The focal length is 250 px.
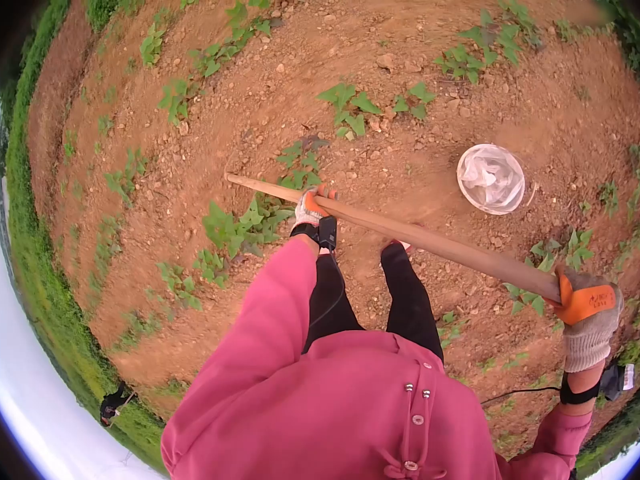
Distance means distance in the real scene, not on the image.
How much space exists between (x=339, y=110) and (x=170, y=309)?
5.435ft

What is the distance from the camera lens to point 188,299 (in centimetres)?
119.5

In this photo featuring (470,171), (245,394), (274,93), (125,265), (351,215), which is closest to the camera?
(245,394)

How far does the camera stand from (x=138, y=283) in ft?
5.521

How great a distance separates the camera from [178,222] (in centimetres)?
136.4

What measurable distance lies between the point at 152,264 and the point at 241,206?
105.8cm

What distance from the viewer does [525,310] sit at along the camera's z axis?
1.028m

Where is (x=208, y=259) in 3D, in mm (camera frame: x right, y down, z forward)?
(-548, 96, 1115)

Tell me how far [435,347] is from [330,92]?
896 mm

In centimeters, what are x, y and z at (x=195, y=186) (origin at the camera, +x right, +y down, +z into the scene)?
(-70.6, -29.8, 123.9)

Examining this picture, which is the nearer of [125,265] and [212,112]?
[212,112]

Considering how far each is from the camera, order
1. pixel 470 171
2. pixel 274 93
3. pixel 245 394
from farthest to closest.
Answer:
pixel 274 93 > pixel 470 171 > pixel 245 394

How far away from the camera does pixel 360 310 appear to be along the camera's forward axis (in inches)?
45.98

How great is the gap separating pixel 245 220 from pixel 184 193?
592 millimetres

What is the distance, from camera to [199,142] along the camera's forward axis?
3.613 ft

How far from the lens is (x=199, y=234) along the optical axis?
1.319 m

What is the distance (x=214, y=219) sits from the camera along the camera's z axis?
944mm

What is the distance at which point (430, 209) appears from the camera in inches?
40.02

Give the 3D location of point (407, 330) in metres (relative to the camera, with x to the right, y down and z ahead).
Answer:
(0.231, 0.244, 0.598)

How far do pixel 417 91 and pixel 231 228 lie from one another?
2.945ft

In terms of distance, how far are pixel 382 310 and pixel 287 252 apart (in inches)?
33.66

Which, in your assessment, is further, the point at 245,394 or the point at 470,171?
the point at 470,171

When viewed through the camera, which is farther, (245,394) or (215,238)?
(215,238)
